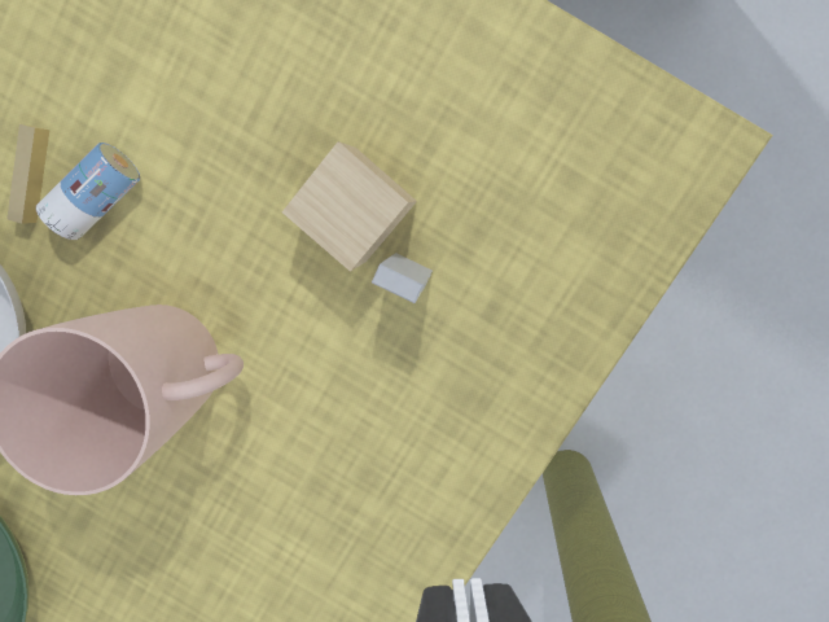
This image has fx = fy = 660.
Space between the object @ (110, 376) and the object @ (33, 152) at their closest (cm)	8.9
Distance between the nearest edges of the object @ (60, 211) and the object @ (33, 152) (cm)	1.3
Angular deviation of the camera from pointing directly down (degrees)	12
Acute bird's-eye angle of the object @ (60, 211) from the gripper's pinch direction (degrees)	39
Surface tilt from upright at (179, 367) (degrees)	3
